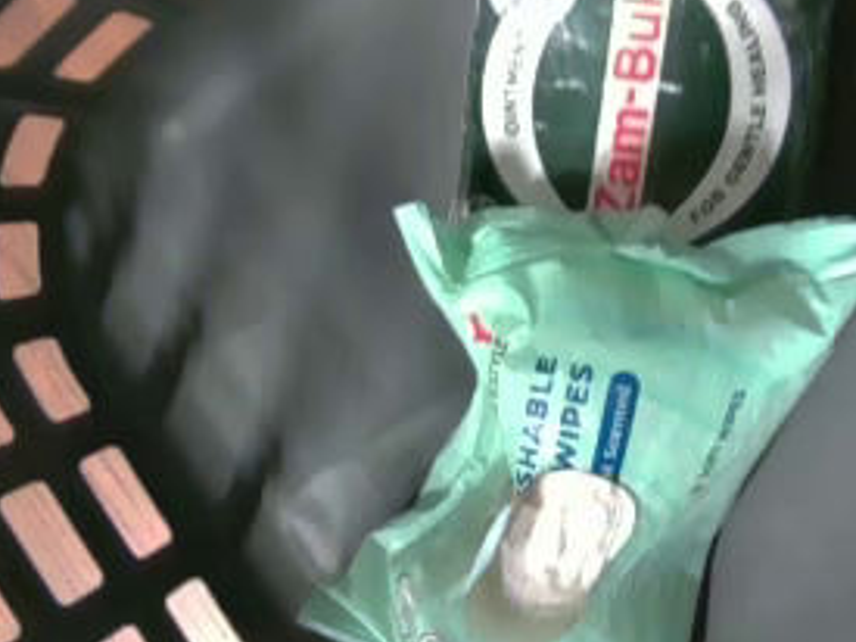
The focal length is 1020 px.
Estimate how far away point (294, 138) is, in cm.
22.5
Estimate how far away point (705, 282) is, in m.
0.159
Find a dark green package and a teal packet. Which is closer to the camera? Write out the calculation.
Dark green package: at (652, 26), depth ≈ 17.9 cm
Teal packet: at (642, 341), depth ≈ 15.7 cm
Compare the depths: 15.7 < 17.9
Answer: teal packet
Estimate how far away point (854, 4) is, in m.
0.191
